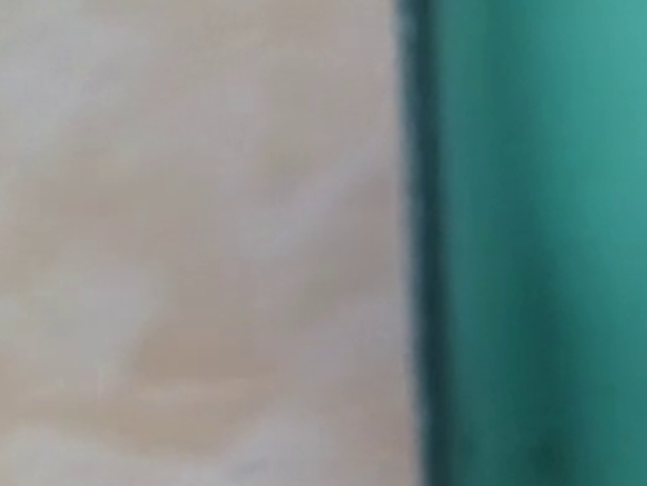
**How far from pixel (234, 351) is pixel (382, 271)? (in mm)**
~15 mm.

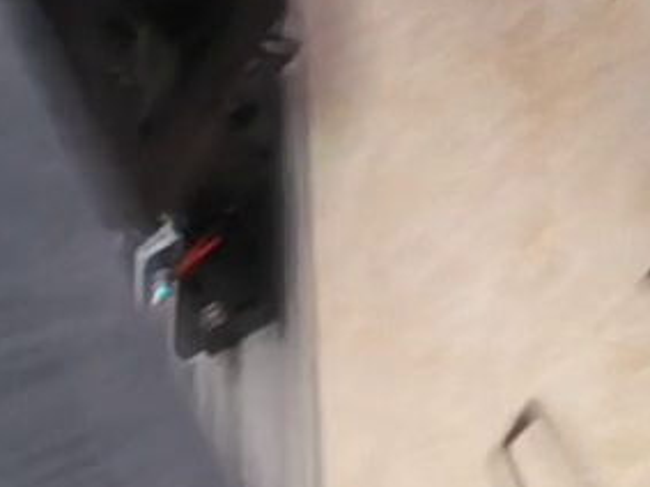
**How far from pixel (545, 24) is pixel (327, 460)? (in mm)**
~228 mm.

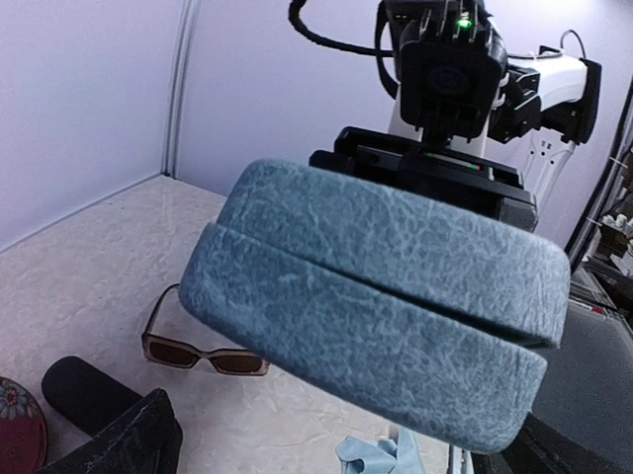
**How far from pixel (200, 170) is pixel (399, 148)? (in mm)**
~784 mm.

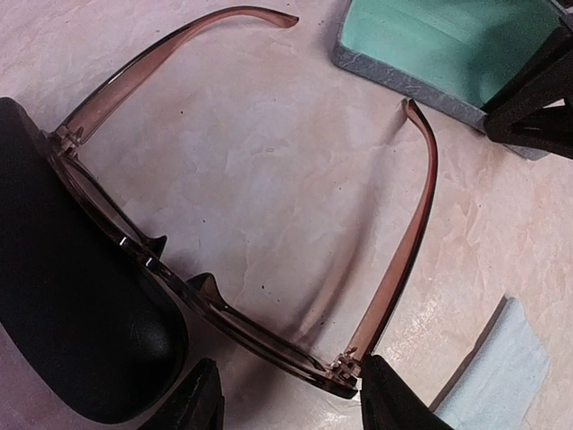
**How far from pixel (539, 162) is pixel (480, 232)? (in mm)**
~95 mm.

